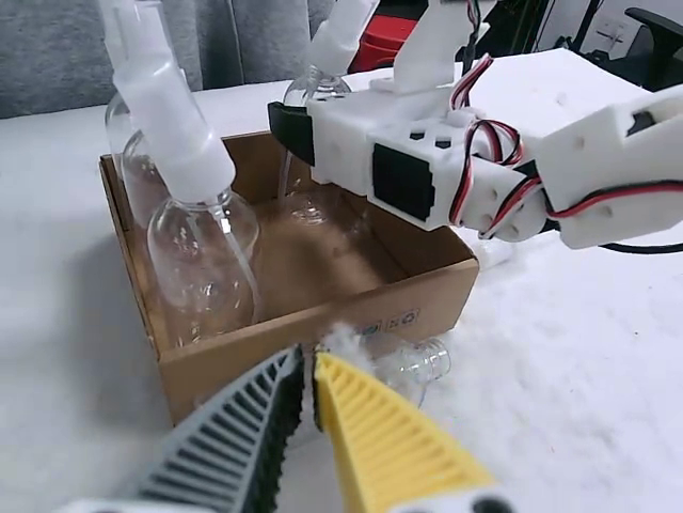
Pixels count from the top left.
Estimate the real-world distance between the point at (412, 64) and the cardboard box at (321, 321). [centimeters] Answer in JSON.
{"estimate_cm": 11.9}
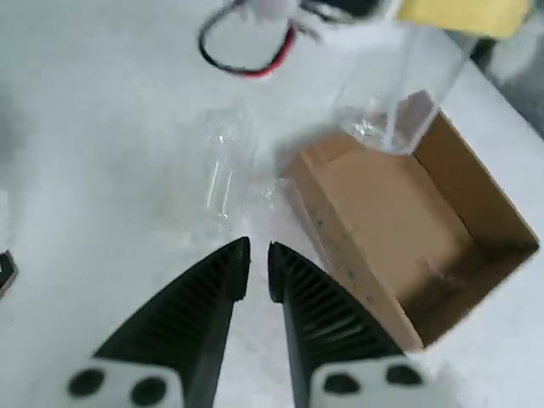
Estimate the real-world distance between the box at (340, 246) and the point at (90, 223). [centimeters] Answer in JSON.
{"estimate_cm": 17.6}
